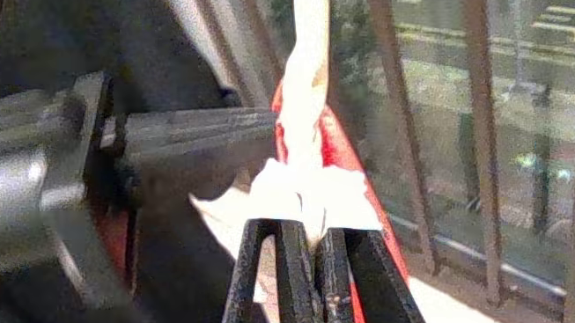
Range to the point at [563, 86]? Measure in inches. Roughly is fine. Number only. 26
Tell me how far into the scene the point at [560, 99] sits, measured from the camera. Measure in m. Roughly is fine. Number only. 0.67
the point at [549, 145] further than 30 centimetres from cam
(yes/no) Yes
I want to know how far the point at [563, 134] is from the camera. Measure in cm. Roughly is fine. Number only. 70
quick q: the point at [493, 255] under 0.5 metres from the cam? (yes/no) No
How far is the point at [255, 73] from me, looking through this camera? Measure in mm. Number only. 1105
